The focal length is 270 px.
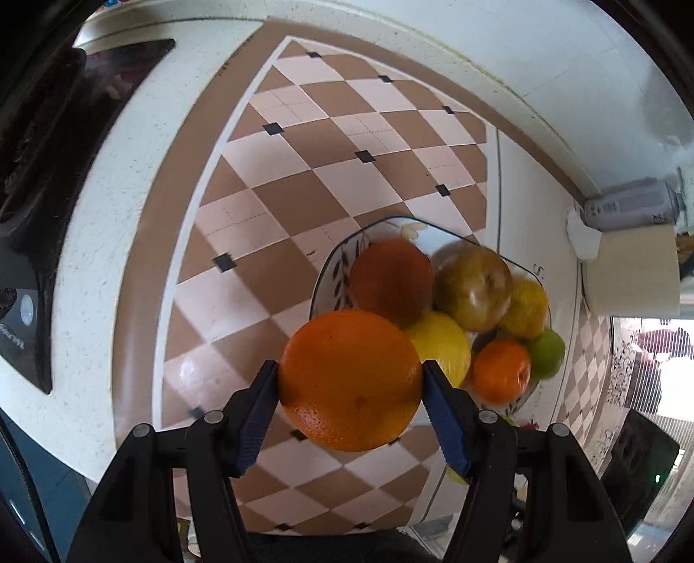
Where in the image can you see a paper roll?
(633, 273)

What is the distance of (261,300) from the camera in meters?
0.187

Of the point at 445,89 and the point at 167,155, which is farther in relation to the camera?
the point at 445,89

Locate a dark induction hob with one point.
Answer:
(26, 303)

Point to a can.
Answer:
(629, 204)

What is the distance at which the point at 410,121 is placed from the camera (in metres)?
0.228

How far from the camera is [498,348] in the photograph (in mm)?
205

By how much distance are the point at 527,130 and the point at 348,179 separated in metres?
0.323

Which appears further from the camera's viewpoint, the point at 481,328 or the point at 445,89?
the point at 445,89

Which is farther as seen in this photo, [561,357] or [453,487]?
[453,487]

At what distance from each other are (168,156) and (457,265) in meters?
0.246

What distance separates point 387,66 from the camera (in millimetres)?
223

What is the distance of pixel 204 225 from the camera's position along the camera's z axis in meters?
0.173

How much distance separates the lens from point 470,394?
0.750 ft

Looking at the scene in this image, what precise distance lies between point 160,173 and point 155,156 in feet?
0.068

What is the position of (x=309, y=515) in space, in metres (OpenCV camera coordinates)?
(-0.039, 0.217, 0.191)

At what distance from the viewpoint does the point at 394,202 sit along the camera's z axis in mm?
220

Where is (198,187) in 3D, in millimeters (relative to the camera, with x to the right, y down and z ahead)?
(-118, -83, 171)

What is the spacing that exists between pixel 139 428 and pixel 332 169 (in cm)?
21.4

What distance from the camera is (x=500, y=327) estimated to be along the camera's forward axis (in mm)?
226

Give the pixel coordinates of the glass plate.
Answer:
[336, 266]
